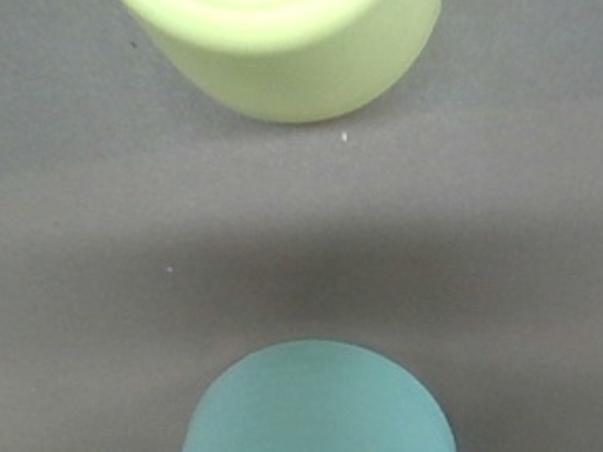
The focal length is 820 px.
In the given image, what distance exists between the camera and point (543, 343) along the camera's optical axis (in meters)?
0.21

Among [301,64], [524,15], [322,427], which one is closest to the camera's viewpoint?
[301,64]

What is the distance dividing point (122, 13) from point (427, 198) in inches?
3.54

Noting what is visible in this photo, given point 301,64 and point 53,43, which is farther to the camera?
point 53,43

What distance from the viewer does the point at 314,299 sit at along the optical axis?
0.22m

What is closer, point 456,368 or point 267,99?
point 267,99

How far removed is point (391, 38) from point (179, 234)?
8.4 centimetres

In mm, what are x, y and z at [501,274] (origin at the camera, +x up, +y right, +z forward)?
(-13, 53, 211)

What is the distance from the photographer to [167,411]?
0.730ft

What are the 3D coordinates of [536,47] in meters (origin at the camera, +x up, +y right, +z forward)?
(0.045, 0.059, 0.205)

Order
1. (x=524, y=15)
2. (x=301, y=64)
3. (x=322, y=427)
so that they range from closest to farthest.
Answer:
(x=301, y=64) < (x=322, y=427) < (x=524, y=15)

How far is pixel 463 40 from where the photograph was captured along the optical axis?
8.11 inches

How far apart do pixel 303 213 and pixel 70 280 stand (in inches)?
2.56

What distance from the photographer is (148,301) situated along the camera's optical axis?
0.720 feet

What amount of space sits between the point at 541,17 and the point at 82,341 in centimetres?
14.6

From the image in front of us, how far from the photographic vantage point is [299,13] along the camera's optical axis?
12.8cm

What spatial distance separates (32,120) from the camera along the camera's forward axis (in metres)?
0.22

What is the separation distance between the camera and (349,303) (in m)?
0.21

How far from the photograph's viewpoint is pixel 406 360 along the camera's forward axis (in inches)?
8.49

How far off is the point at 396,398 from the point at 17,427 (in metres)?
0.11

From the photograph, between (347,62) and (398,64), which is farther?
(398,64)

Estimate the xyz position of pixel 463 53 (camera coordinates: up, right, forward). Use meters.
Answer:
(0.043, 0.041, 0.206)

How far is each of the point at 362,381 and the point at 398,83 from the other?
0.248 feet
